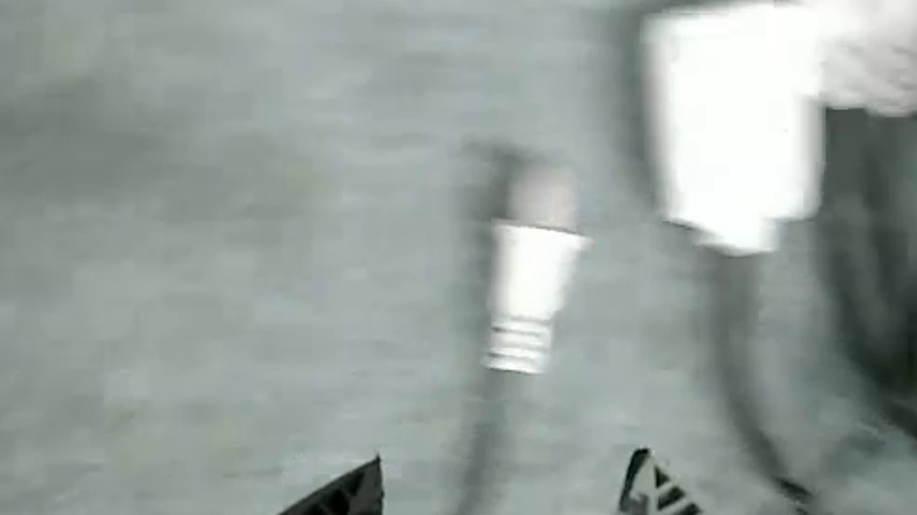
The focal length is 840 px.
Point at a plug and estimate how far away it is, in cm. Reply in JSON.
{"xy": [536, 244], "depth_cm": 22.0}
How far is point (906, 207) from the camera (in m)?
0.210
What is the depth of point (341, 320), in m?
0.228
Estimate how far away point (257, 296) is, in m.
0.230
